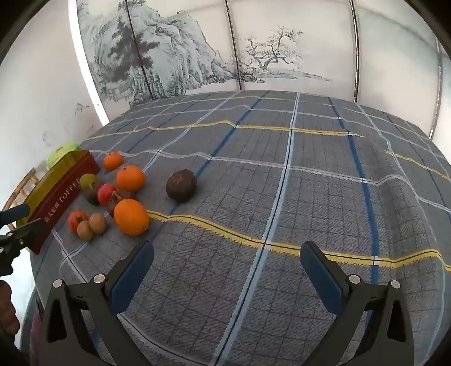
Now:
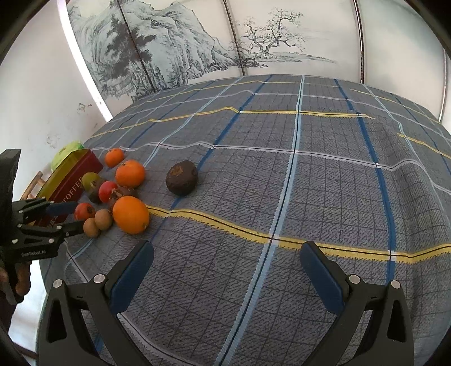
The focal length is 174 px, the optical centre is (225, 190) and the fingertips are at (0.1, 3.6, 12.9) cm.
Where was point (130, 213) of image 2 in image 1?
[131, 215]
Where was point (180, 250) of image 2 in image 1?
[180, 252]
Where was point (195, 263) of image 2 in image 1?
[194, 263]
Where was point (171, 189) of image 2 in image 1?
[170, 195]
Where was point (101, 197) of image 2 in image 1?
[100, 199]
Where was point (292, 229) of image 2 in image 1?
[283, 235]
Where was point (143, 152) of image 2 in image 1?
[142, 158]
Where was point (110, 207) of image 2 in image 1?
[110, 209]
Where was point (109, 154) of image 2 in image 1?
[108, 157]
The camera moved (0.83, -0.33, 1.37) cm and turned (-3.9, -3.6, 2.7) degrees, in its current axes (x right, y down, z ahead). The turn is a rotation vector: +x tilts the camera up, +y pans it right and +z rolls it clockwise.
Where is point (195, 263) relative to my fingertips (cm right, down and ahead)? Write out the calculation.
In image 1: (194, 263)
Lens distortion: small
Corrected for the turn = (194, 263) rotated by (3.9, 3.6, -2.7) degrees = (209, 250)
Parallax in x = 209 - 195 = 14 px
Pixels from centre = 209 - 225 = -16 px
Depth = (focal length * move right - pixels from centre * move ahead) / parallax = (174 * 0.83 - (-16) * 1.37) / 14 = (144.42 - (-21.92)) / 14 = 166.34 / 14 = 11.9 cm
Right of the camera ~ -2.2 cm
Down from the camera ~ 5.3 cm
Offset = (right, down, depth) - fingertips = (-2.2, 5.3, 11.9) - (0.1, 3.6, 12.9) = (-2.3, 1.7, -1.0) cm
If I closed now, would that point be between the fingertips? maybe
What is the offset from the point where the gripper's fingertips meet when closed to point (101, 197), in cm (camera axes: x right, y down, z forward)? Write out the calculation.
In image 1: (100, 199)
Lens distortion: significant, but it mostly cancels in the depth
Corrected for the turn = (100, 199) rotated by (3.9, 3.6, -2.7) degrees = (116, 192)
Parallax in x = 116 - 101 = 15 px
Pixels from centre = 116 - 225 = -109 px
Depth = (focal length * move right - pixels from centre * move ahead) / parallax = (174 * 0.83 - (-109) * 1.37) / 15 = (144.42 - (-149.33)) / 15 = 293.75 / 15 = 19.6 cm
Right of the camera ~ -17.2 cm
Down from the camera ~ 1.0 cm
Offset = (right, down, depth) - fingertips = (-17.2, 1.0, 19.6) - (0.1, 3.6, 12.9) = (-17.3, -2.6, 6.7) cm
If I closed now, would that point be between the fingertips? no
